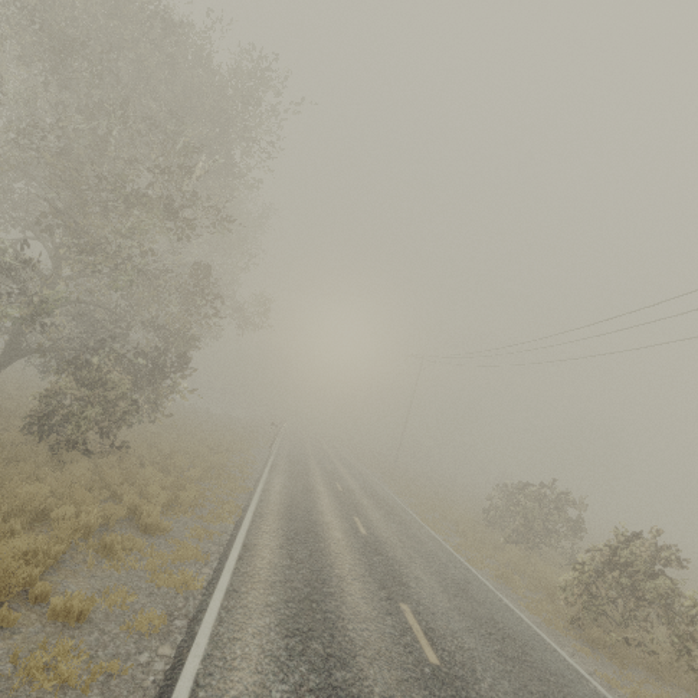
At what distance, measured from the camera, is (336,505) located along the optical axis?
1837cm

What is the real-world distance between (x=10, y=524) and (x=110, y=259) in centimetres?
807

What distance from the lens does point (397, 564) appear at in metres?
12.8

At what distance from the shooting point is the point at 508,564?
1863 cm

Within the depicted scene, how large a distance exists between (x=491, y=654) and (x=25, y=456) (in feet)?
38.8

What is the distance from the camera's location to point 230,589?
8527 millimetres

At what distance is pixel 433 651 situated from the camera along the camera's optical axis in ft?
27.1

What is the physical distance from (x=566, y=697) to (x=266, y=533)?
7176mm

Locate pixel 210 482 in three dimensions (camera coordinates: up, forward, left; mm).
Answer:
(-4743, 17079, 4999)

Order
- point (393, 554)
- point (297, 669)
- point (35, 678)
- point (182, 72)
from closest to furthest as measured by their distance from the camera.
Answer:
1. point (35, 678)
2. point (297, 669)
3. point (393, 554)
4. point (182, 72)

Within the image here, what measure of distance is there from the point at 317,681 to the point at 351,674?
0.62 m

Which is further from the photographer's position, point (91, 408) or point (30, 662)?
point (91, 408)

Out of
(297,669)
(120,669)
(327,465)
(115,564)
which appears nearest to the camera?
(120,669)

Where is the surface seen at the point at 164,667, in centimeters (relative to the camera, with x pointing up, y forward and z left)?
(-392, 609, 230)

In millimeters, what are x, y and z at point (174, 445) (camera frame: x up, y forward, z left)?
(-4370, 21789, 8096)

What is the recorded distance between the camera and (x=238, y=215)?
2980 cm

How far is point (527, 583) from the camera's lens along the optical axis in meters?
15.8

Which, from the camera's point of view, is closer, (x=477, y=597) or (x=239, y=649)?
(x=239, y=649)

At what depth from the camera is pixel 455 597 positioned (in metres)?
11.6

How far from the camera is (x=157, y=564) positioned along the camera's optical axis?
8.73 metres

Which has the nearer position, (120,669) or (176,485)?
(120,669)

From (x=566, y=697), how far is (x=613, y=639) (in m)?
4.34

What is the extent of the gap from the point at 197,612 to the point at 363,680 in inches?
108
